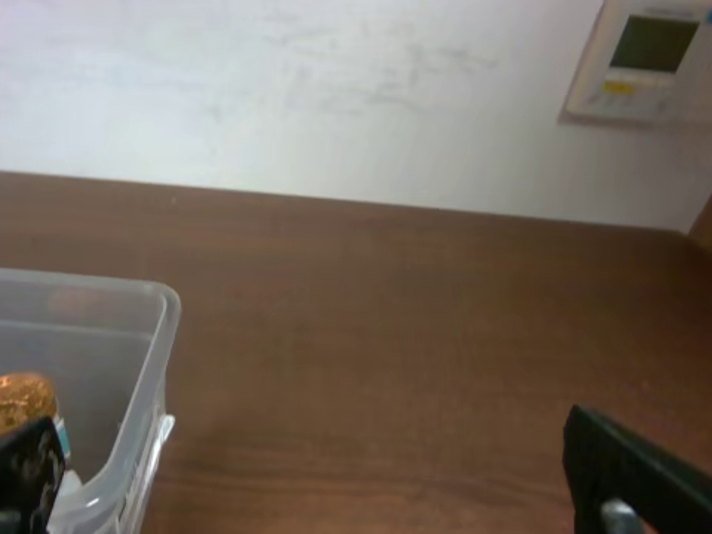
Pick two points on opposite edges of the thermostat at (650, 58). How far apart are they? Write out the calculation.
Real size: about 13.8 cm
Opposite edges: (585, 53), (706, 63)
Apparent size = sqrt((706 - 585)^2 + (63 - 53)^2) = 121 px
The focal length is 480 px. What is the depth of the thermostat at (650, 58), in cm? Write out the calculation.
Distance = focal length * real size / apparent size = 480 * 13.8 / 121 = 54.7 cm
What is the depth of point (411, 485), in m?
0.286
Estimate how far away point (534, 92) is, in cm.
56.0
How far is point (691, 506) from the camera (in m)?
0.060
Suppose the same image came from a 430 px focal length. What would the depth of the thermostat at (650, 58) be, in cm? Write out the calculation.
Distance = focal length * real size / apparent size = 430 * 13.8 / 121 = 49.0 cm
